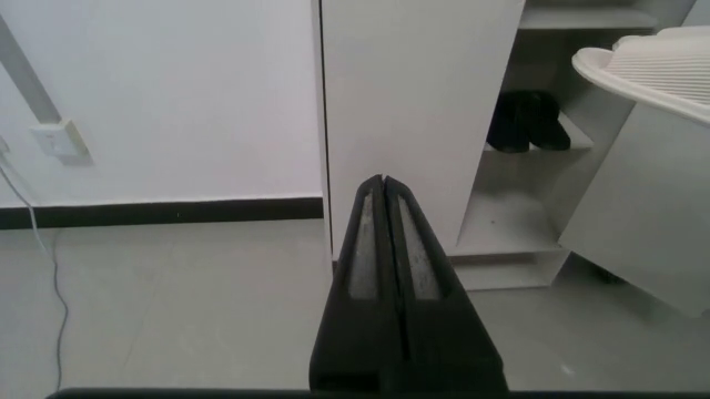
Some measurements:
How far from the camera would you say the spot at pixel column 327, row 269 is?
about 793 mm
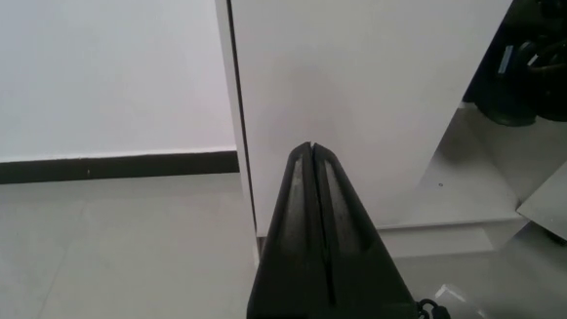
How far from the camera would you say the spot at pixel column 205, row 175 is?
about 712 mm
